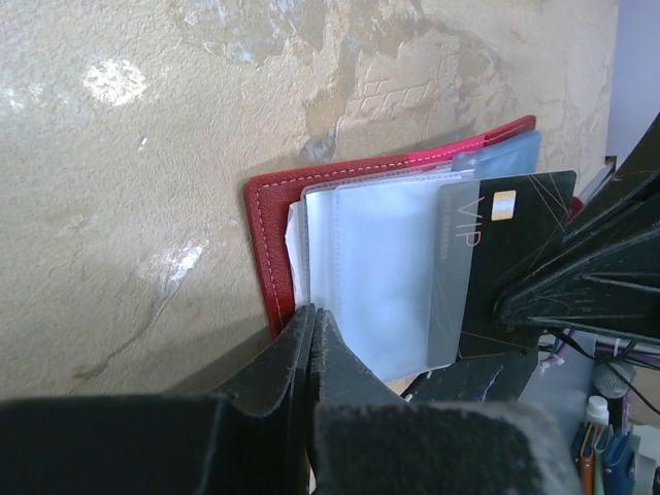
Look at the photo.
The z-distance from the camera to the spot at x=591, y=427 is 24.8 inches.
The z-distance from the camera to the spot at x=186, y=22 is 4.2 inches.
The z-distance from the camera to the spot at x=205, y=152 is 4.5 inches.
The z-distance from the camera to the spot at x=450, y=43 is 8.2 inches.
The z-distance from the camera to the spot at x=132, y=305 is 4.2 inches.
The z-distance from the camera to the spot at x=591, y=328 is 6.5 inches.
